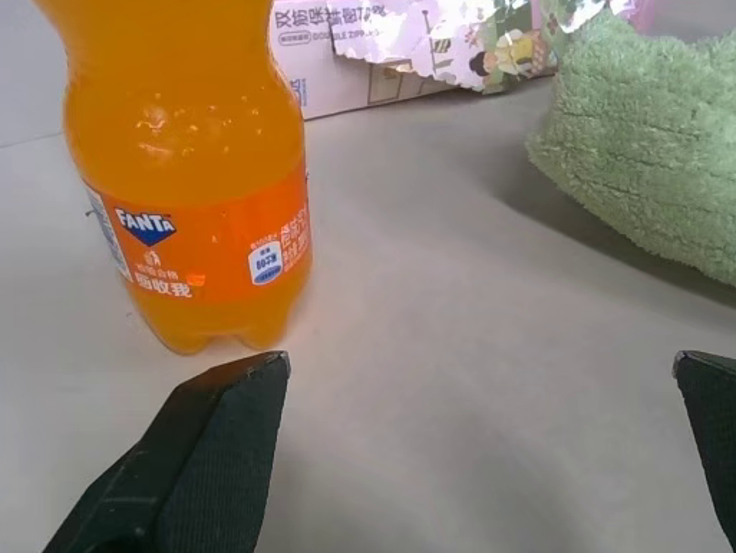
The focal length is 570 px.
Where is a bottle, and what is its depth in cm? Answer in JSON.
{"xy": [197, 177], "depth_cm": 12.3}
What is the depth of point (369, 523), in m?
0.14
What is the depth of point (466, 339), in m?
0.18
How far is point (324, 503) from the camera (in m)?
0.14
